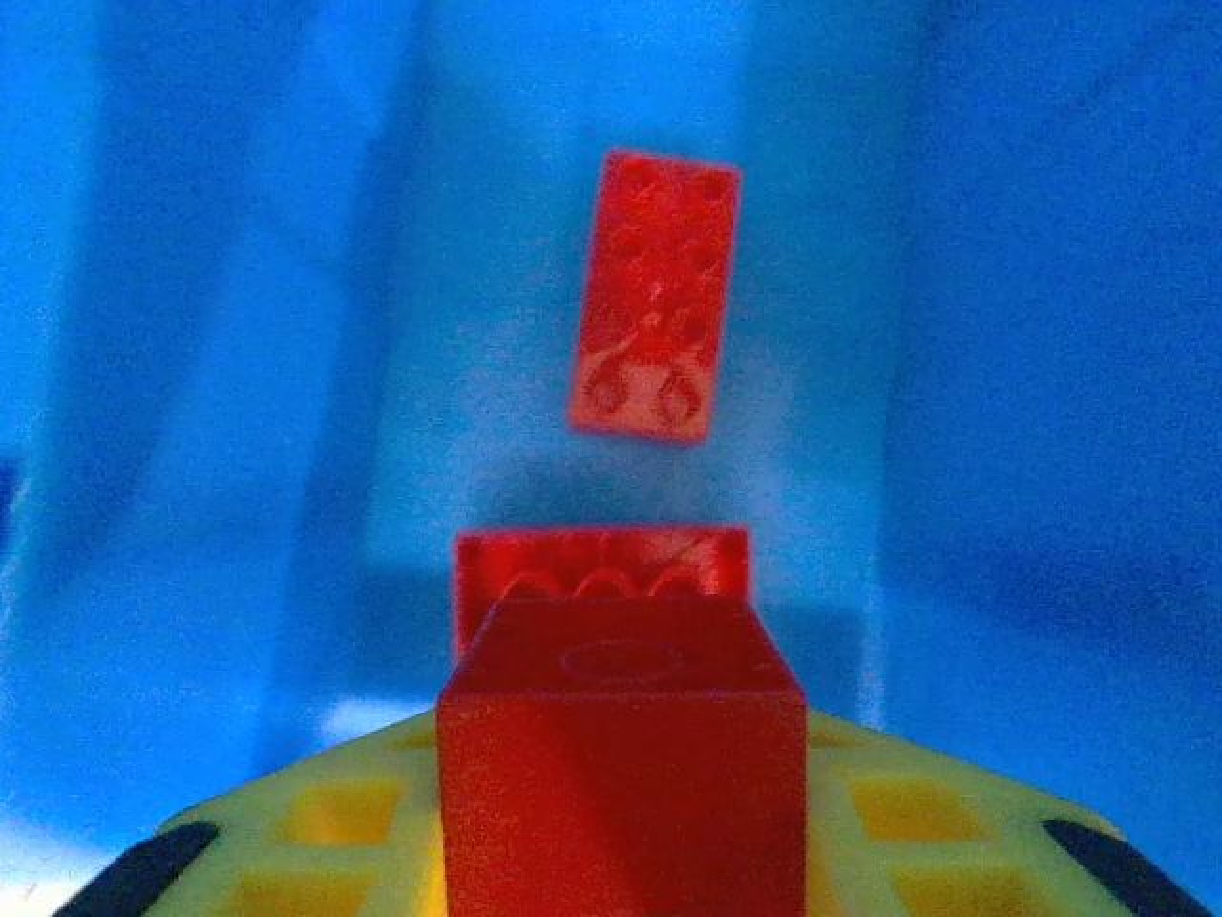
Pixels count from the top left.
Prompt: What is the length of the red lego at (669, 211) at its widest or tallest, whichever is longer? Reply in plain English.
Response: Roughly 63 millimetres.

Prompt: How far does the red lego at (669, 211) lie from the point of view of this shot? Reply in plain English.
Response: 169 millimetres from the camera.

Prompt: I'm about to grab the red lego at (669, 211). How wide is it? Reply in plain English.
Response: It measures about 31 millimetres.

